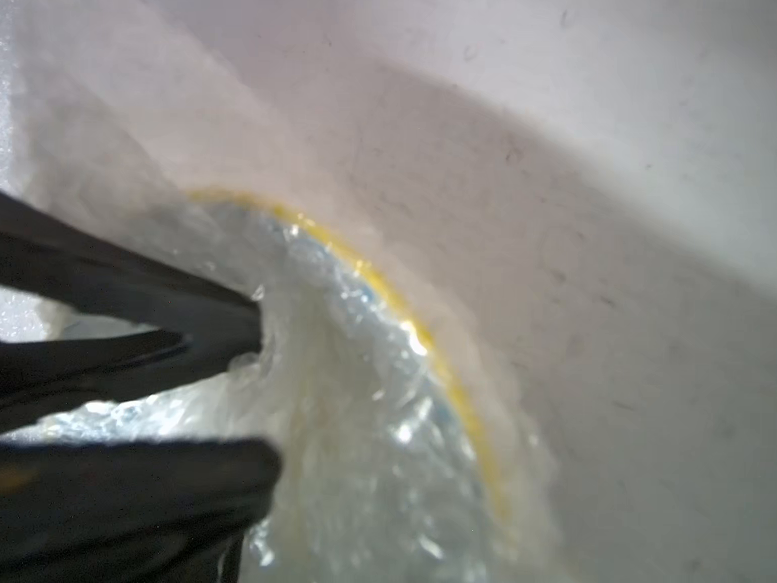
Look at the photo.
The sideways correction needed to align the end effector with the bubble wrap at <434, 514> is 2.0 cm to the right.
